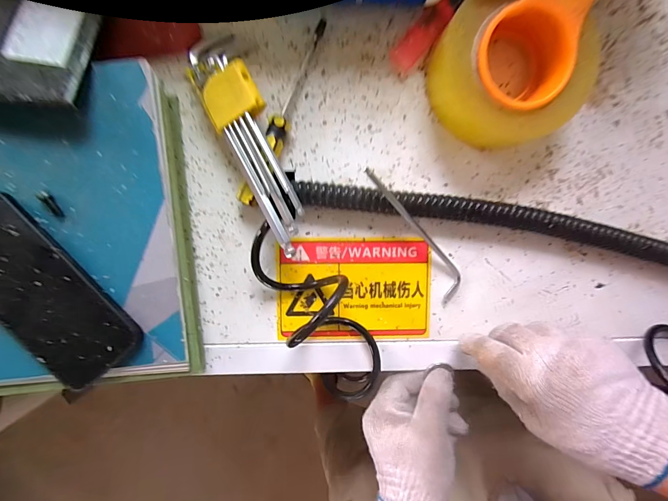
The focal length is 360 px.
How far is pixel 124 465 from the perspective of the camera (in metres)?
1.283

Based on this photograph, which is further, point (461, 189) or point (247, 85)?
point (461, 189)

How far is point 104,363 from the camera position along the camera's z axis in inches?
11.73

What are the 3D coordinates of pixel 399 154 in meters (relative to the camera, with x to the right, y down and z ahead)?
(0.063, -0.091, 0.341)

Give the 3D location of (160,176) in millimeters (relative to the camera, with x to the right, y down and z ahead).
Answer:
(-143, -61, 297)

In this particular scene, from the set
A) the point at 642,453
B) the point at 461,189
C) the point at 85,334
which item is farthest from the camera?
the point at 461,189

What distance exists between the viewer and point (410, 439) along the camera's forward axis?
320 millimetres

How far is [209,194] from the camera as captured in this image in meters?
0.338

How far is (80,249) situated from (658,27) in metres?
0.558

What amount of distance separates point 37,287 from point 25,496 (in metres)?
1.378

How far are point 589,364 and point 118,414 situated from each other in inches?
56.39

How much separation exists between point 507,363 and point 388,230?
151 mm

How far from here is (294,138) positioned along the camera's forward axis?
33.5 cm

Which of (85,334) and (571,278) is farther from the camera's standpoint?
(571,278)

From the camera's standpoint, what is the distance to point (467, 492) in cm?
48.8

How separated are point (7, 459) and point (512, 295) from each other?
1522 mm

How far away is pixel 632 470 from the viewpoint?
24.9 cm

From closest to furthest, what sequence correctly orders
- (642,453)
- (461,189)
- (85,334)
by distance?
(642,453), (85,334), (461,189)

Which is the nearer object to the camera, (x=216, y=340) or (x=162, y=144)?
(x=162, y=144)

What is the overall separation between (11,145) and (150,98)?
0.383 feet

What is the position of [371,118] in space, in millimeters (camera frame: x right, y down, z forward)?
(35, -123, 336)

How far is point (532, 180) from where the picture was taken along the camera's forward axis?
350 mm

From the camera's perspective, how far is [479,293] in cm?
35.7
